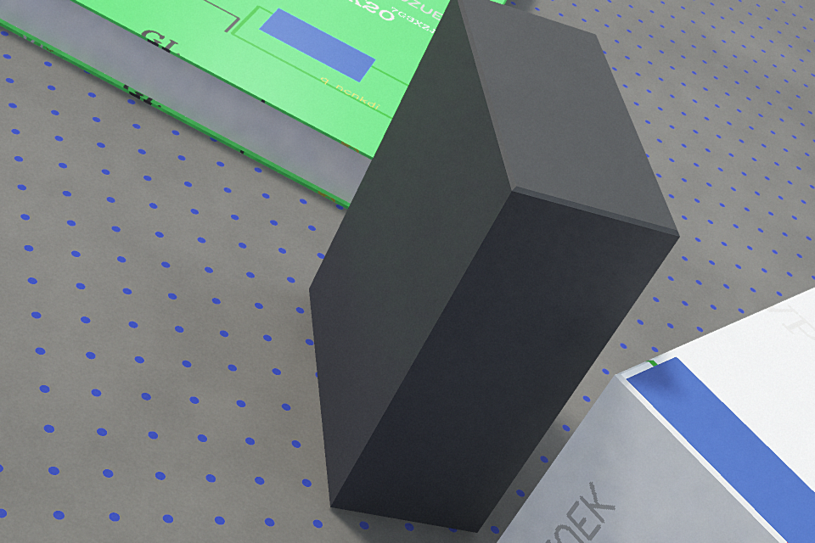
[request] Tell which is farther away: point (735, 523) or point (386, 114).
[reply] Point (386, 114) sits farther back.
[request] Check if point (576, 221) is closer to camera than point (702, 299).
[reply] yes
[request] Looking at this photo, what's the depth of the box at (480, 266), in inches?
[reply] Somewhere near 10.9 inches.
